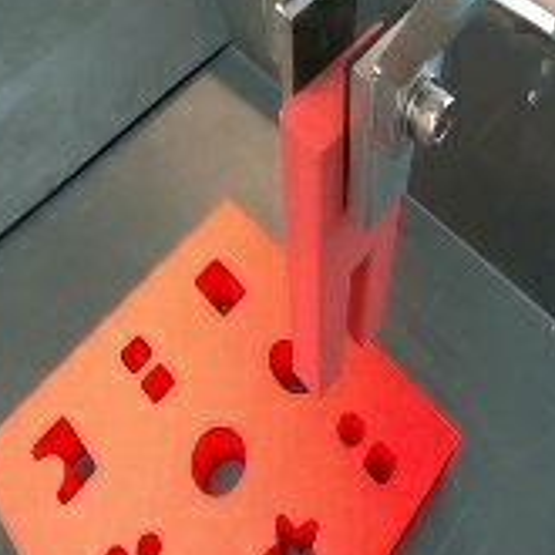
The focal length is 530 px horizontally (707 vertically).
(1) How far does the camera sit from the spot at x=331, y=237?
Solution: 0.148 meters
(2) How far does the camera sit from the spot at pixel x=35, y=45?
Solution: 0.495 meters
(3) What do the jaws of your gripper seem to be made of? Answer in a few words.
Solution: Shiny, silvery metal
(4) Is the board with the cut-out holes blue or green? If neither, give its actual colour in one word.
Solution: Red
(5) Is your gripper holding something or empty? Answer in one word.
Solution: Holding
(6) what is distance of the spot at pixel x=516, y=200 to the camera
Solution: 0.400 meters
